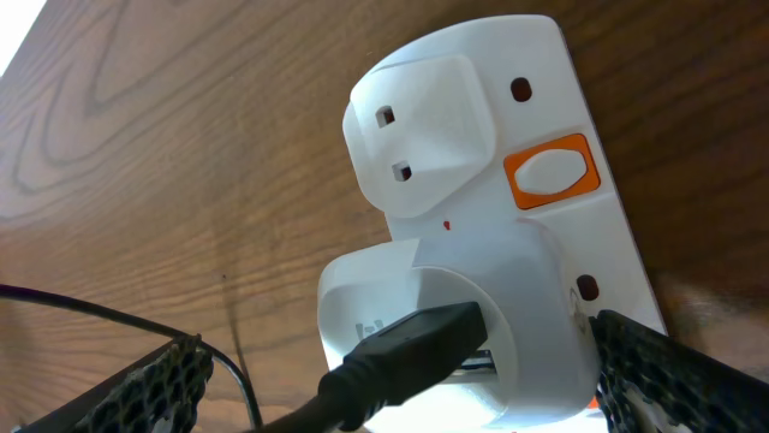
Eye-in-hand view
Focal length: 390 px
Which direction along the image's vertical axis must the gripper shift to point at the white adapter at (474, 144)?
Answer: up
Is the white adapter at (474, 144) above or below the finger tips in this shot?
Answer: above
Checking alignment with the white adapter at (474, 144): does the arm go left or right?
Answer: right
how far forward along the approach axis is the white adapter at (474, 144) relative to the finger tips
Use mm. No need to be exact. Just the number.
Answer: 34
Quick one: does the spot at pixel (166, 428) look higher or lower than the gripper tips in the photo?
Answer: lower
